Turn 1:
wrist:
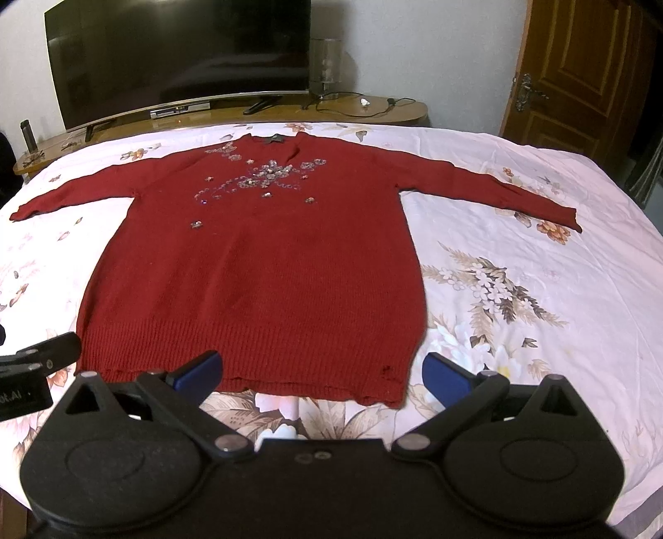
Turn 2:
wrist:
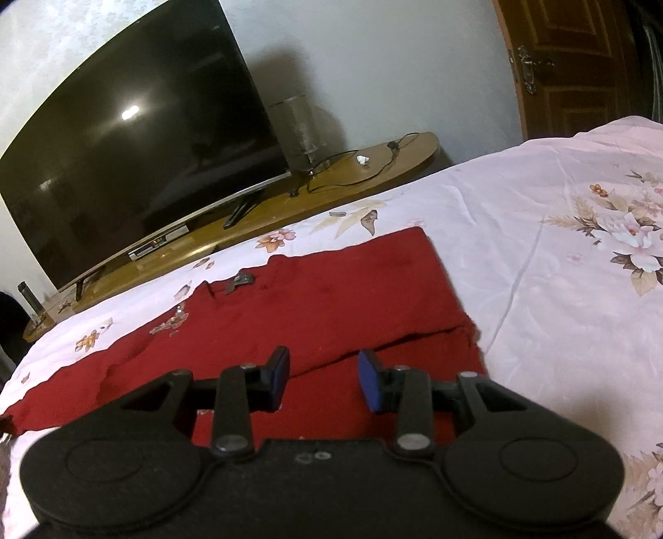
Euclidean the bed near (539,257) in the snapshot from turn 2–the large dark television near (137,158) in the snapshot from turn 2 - 103.2 cm.
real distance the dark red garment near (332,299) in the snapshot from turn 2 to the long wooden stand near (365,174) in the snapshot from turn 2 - 62.7 cm.
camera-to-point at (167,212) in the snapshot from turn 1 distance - 41.3 cm.
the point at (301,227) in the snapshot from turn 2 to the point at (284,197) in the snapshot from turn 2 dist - 46.8 cm.
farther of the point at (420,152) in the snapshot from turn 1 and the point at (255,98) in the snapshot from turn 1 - The point at (255,98) in the snapshot from turn 1.
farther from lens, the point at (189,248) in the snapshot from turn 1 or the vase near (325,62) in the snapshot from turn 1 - The vase near (325,62) in the snapshot from turn 1.
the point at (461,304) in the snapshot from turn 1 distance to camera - 32.6 cm.
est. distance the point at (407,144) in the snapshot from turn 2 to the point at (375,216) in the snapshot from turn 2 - 69.3 cm.
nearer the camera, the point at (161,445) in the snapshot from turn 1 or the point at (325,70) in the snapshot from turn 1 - The point at (161,445) in the snapshot from turn 1.
